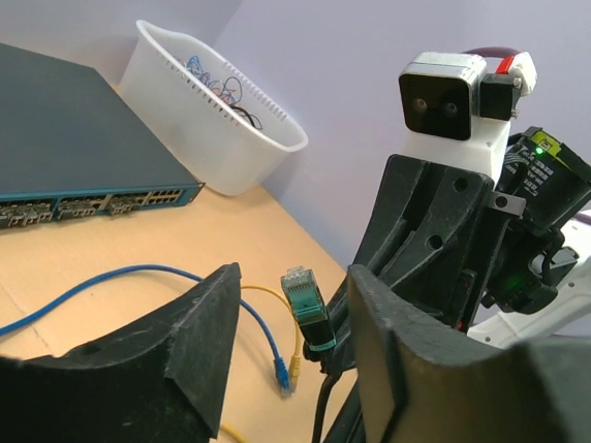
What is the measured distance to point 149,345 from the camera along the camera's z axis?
0.075 meters

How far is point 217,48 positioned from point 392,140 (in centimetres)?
45.6

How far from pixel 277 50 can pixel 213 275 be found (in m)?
0.842

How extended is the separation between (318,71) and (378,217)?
0.705 meters

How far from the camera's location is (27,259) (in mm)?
384

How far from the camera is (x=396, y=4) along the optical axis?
0.770 m

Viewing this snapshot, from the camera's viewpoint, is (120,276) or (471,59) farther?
(120,276)

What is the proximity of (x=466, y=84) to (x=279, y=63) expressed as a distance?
2.444ft

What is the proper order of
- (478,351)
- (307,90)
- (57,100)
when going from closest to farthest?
1. (478,351)
2. (57,100)
3. (307,90)

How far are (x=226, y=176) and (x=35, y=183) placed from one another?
34.1 centimetres

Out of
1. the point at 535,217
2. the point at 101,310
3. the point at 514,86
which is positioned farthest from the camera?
the point at 101,310

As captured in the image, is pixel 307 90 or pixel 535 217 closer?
pixel 535 217

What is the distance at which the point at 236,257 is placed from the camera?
2.038ft

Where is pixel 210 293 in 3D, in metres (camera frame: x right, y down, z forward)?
(-0.023, 0.020, 0.110)

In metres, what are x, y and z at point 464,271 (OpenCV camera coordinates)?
(0.091, 0.027, 0.215)

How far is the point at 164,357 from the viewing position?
0.241 ft

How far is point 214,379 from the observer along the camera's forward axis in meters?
0.110

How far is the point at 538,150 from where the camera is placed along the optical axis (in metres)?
0.248

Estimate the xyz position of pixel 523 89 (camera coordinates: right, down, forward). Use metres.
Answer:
(0.120, -0.069, 0.208)

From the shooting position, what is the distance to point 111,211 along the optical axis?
1.624 feet

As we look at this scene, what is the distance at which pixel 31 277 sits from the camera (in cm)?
37.3

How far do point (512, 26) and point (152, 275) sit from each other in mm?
721
